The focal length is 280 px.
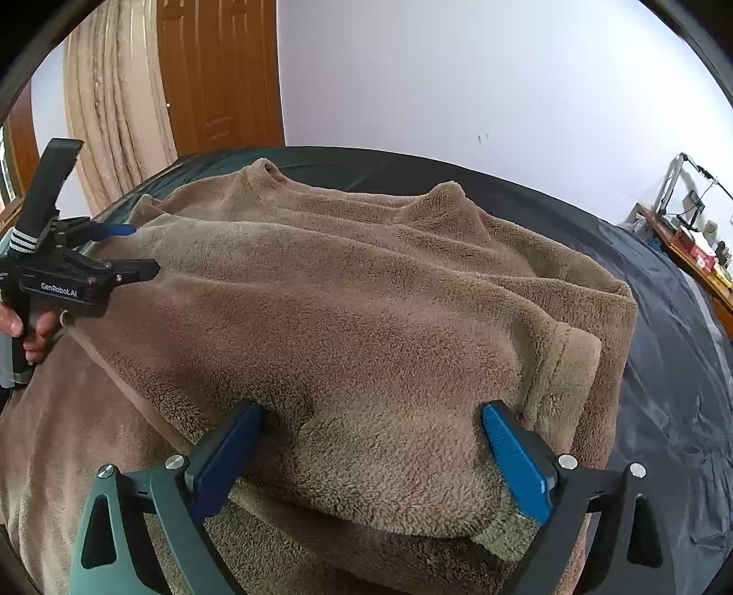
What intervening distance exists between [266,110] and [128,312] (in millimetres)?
1572

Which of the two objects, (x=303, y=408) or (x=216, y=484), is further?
(x=303, y=408)

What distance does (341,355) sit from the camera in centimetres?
11.6

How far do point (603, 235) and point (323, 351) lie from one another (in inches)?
16.14

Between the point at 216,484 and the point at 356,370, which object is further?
the point at 356,370

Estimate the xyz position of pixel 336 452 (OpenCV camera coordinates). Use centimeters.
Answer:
(-1.3, 4.9, 9.6)

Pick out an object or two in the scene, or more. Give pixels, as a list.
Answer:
- door (220,69)

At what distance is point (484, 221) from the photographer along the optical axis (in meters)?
0.222

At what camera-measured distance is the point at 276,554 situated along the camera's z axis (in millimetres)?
83

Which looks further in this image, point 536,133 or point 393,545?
point 536,133

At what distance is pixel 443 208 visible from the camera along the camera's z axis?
0.735 feet

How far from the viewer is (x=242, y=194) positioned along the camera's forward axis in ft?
0.798

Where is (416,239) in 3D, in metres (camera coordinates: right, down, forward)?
(0.034, -0.061, 0.206)

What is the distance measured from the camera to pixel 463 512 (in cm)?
7.9

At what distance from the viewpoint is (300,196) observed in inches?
9.60

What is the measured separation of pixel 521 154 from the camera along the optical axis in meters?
1.045

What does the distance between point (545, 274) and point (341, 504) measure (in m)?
0.207

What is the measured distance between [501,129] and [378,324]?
4.578 feet
